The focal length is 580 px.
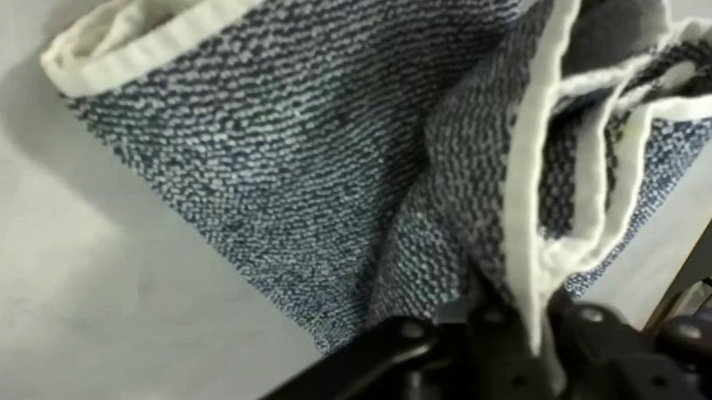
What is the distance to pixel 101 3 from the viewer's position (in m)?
0.157

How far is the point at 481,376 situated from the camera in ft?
0.316

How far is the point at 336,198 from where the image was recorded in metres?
0.187

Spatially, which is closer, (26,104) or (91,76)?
(91,76)

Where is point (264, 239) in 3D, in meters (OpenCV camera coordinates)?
(-0.029, 0.013, 0.189)

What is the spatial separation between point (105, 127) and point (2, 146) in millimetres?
38

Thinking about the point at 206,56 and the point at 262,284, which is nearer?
the point at 206,56

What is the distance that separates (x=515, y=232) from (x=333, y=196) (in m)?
0.071

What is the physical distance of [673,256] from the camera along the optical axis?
1.635 ft

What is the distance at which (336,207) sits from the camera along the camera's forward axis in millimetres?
189

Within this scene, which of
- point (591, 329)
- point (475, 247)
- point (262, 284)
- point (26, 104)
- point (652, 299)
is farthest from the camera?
point (652, 299)

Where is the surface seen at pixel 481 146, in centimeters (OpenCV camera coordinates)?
(3.1, -1.3, 14.1)

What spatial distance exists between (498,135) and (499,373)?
61mm

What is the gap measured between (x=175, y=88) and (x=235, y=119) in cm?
1.7

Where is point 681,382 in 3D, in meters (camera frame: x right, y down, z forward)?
(0.054, 0.030, 0.091)

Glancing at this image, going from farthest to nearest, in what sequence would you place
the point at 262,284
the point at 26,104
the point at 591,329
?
1. the point at 262,284
2. the point at 26,104
3. the point at 591,329

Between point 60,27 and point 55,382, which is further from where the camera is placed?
point 55,382

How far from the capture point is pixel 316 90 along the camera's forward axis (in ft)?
0.529

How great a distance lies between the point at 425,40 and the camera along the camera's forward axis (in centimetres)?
17.0

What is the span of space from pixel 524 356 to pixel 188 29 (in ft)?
0.333

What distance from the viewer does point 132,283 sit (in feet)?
0.704

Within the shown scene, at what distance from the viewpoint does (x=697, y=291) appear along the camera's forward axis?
187.3cm

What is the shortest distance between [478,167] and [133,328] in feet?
0.506
